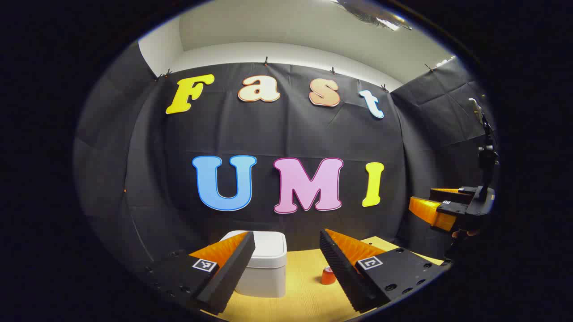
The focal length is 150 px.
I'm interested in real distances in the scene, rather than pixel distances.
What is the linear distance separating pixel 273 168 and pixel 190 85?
0.856m

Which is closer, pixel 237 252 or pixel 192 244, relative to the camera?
pixel 237 252

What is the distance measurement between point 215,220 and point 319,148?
0.700m

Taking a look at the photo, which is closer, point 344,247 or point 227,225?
point 344,247

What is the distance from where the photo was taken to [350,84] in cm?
77.1

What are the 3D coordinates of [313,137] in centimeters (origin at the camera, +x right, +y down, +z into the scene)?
(13.9, -15.9, 71.3)

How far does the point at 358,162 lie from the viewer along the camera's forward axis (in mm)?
728

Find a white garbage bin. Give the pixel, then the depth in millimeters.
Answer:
(264, 264), 272 millimeters

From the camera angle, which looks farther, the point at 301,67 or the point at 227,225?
the point at 301,67

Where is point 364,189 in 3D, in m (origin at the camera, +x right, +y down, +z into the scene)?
(0.451, 0.159, 0.729)

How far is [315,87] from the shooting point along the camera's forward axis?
74.3cm

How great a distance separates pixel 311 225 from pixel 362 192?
35.4 centimetres

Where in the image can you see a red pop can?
[328, 276]

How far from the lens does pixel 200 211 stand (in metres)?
0.638

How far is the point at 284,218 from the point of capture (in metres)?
0.689

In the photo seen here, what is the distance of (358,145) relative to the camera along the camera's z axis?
732 mm

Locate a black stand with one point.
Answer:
(485, 152)

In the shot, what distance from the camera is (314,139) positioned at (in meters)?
0.713

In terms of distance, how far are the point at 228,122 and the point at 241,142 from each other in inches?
5.92

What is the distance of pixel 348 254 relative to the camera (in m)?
0.083
